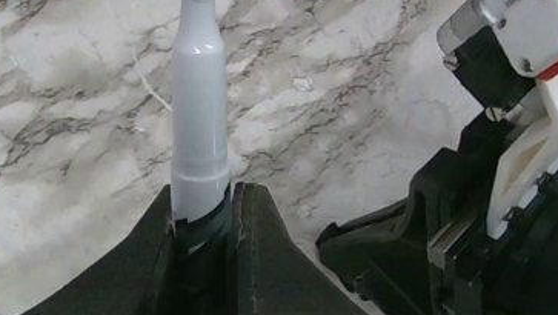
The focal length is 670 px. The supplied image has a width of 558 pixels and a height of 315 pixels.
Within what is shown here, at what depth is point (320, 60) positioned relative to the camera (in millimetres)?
364

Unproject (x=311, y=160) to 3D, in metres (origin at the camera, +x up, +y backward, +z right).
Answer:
(-0.001, -0.352, 0.016)

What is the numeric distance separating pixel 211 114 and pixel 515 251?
155mm

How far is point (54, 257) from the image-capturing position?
299 mm

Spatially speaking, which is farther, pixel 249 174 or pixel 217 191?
pixel 249 174

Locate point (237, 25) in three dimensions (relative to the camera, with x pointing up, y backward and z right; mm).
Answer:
(70, -350, -22)

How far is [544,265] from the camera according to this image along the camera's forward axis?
0.223 meters

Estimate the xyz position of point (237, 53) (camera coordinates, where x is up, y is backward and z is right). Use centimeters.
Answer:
(5.5, -34.7, -2.2)

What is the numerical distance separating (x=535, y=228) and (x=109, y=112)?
195 millimetres

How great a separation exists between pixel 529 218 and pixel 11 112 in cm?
22.4

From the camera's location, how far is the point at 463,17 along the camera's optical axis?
19.3 cm

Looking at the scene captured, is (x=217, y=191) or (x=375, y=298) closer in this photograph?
(x=217, y=191)

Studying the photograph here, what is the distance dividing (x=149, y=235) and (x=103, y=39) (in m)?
0.235

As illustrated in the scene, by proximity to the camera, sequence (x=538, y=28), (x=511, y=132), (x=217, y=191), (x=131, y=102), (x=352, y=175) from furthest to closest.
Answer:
1. (x=352, y=175)
2. (x=131, y=102)
3. (x=511, y=132)
4. (x=538, y=28)
5. (x=217, y=191)

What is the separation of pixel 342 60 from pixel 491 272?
0.177 meters

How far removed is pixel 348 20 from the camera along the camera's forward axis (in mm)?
375

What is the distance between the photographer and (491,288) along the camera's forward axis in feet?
0.734

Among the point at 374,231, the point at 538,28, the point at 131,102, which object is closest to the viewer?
the point at 538,28

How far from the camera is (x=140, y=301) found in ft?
0.271

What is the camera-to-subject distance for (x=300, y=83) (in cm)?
35.7

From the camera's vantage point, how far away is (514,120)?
0.205 meters

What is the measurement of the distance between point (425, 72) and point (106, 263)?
0.318 meters
